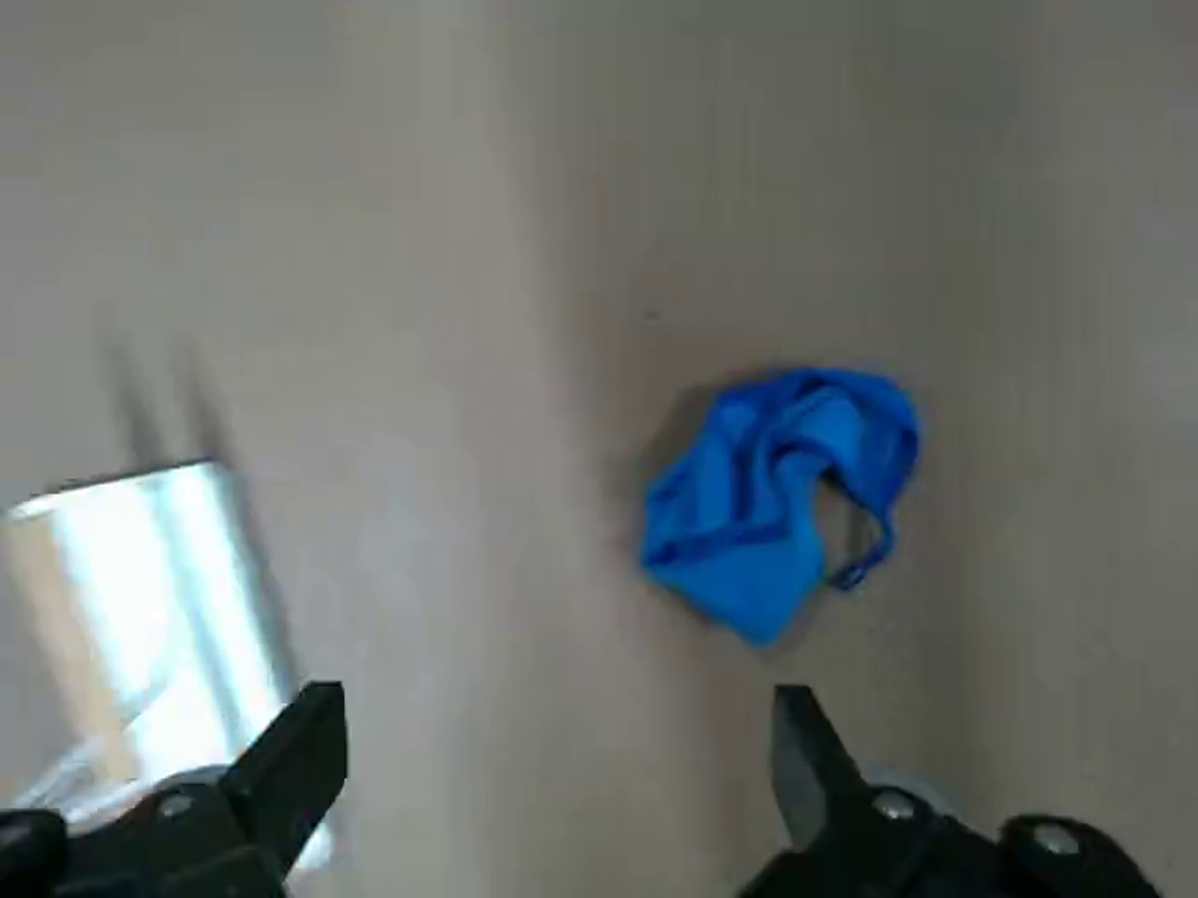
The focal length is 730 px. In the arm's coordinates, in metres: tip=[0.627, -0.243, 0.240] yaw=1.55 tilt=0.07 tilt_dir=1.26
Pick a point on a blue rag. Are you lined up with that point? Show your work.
Blue rag: pixel (734, 543)
Spot straight below the gripper: (566, 487)
Error right in the image ≈ 0.086 m
Error up in the image ≈ -0.023 m
Image right, in the arm's axes = (cos(yaw), sin(yaw)) = (cos(1.55), sin(1.55)) = (0.021, 1.000)
Image up, in the arm's axes = (-sin(yaw), cos(yaw)) = (-1.000, 0.021)
Move = error right × image right + error up × image up = 0.086 × (0.021, 1.000) + (-0.023) × (-1.000, 0.021) = (0.025, 0.086) m
Goal = tip + move = (0.627, -0.243) + (0.025, 0.086) = (0.652, -0.157) m
Distance to move = √(0.025² + 0.086²) = 0.090 m
Lined up (within 0.02 m)? 0.090 ≥ 0.02, so no
